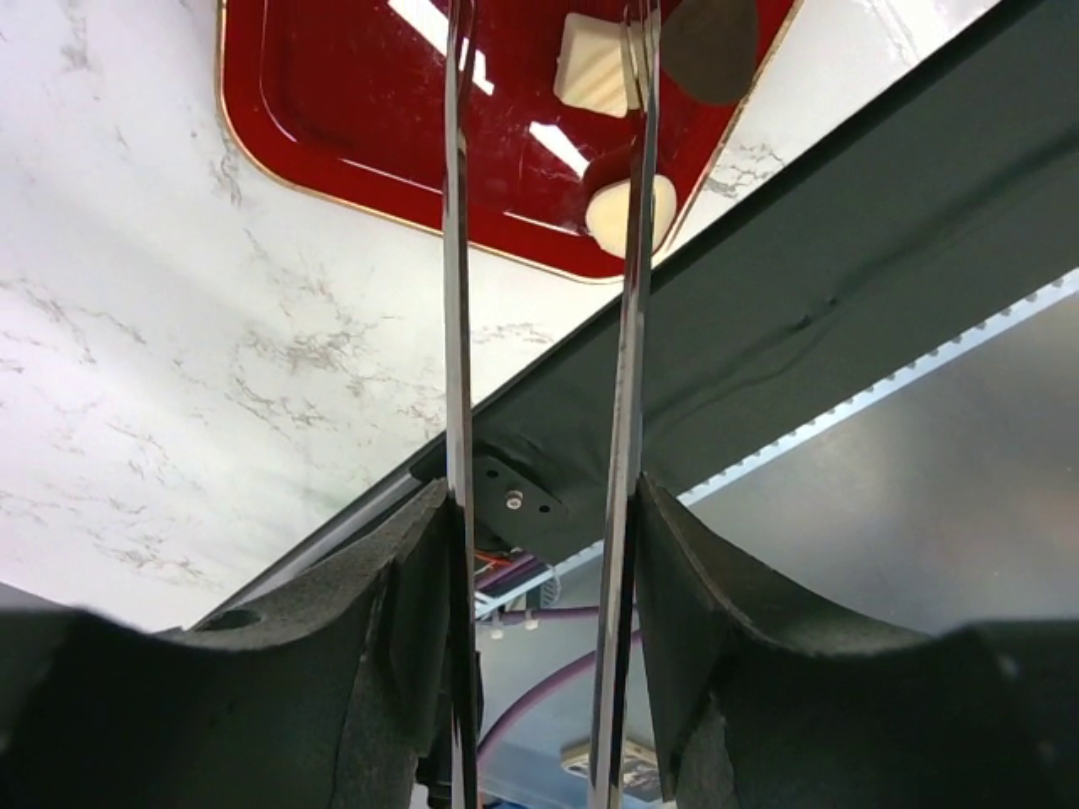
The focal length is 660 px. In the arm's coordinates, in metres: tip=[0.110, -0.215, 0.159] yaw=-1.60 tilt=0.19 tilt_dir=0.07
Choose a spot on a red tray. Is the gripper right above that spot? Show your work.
Red tray: at (331, 83)
Where the gripper would land: (551, 214)
Error right in the picture ≈ -0.077 m
Error up in the picture ≈ 0.050 m
Picture right, in the arm's axes = (cos(yaw), sin(yaw)) = (cos(-1.60), sin(-1.60)) = (-0.029, -1.000)
Picture up, in the arm's axes = (-sin(yaw), cos(yaw)) = (1.000, -0.029)
Move = error right * picture right + error up * picture up = -0.077 * (-0.029, -1.000) + 0.050 * (1.000, -0.029) = (0.052, 0.076) m
New position = tip + move = (0.110, -0.215) + (0.052, 0.076) = (0.162, -0.139) m
Length of the move = sqrt(0.052^2 + 0.076^2) = 0.092 m
Lined up (within 0.02 m)? 0.092 >= 0.02, so no
